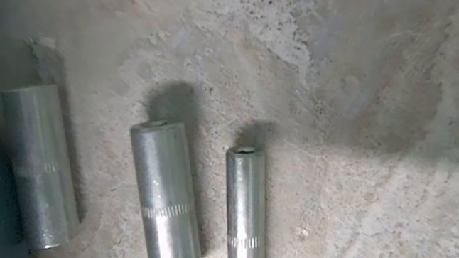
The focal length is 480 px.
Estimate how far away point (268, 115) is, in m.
0.146
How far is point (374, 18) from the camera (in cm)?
13.6
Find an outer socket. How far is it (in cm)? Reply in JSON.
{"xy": [157, 137], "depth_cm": 13.6}
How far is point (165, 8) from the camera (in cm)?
14.3
